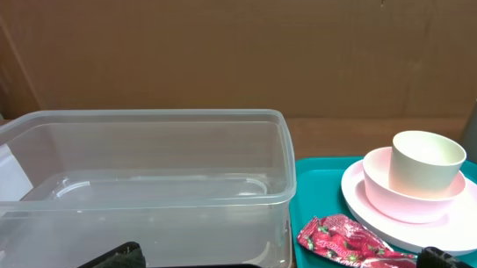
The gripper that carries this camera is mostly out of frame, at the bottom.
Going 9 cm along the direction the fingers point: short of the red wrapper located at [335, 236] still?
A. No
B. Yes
B. Yes

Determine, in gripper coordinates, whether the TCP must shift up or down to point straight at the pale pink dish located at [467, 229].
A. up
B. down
B. down

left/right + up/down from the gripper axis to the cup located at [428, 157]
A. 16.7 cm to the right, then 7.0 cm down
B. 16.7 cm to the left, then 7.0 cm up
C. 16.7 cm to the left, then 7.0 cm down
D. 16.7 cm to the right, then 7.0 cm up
A. 16.7 cm to the right, then 7.0 cm down

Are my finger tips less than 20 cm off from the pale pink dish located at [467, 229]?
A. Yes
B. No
B. No

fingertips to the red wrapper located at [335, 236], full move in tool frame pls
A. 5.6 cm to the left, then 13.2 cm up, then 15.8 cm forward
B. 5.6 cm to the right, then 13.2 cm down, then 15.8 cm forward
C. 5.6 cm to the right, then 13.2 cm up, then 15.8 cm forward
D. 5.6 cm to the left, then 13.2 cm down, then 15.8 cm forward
B. 5.6 cm to the right, then 13.2 cm down, then 15.8 cm forward

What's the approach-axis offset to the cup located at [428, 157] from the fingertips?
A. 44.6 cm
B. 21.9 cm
B. 21.9 cm

